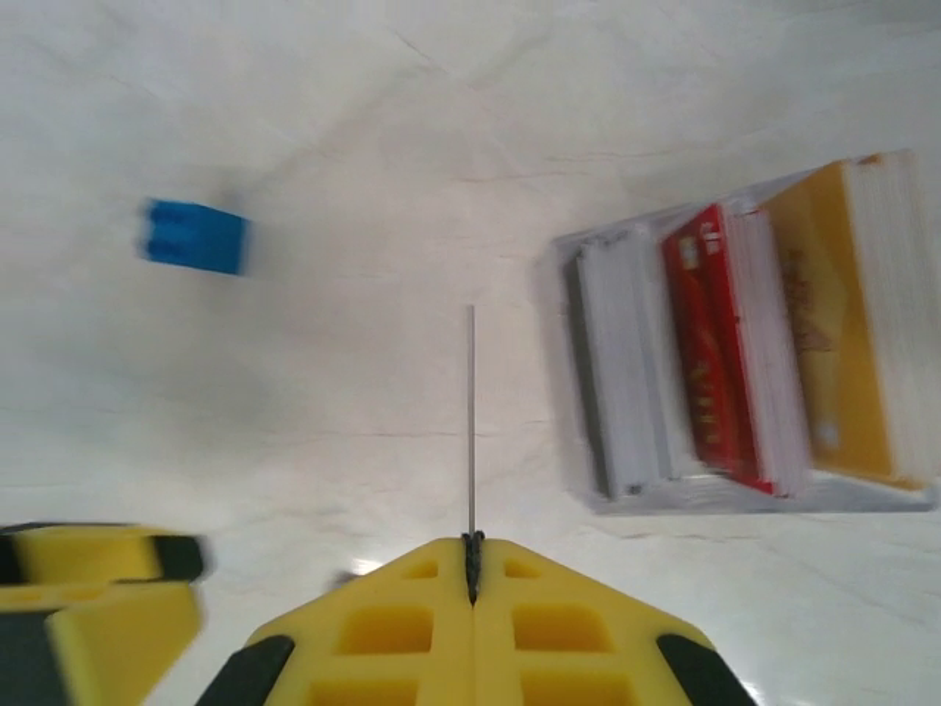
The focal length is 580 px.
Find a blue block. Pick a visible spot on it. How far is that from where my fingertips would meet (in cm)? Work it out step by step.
Where the fingertips would meet: pixel (472, 573), depth: about 9.3 cm
Blue block: pixel (197, 236), depth: about 28.5 cm
Ahead = object depth - fingertip depth = 28.5 - 9.3 = 19.2 cm
Right of the fingertips: about -13.3 cm
Down from the fingertips: about -9.4 cm
Total distance = sqrt(ahead^2 + right^2 + down^2) = sqrt(19.2^2 + (-13.3)^2 + (-9.4)^2) = 25.2 cm
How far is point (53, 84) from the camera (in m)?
0.372
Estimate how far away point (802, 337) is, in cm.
17.9
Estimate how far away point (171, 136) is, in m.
0.338
